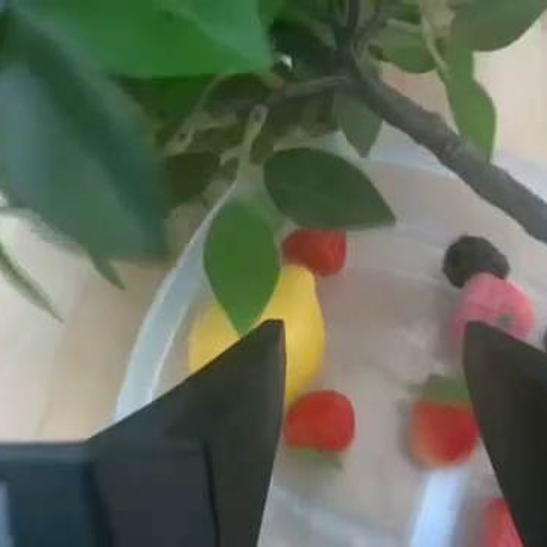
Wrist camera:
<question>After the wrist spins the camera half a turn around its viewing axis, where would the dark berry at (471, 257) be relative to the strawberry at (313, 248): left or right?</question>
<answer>Left.</answer>
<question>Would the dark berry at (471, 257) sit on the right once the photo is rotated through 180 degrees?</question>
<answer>No.</answer>
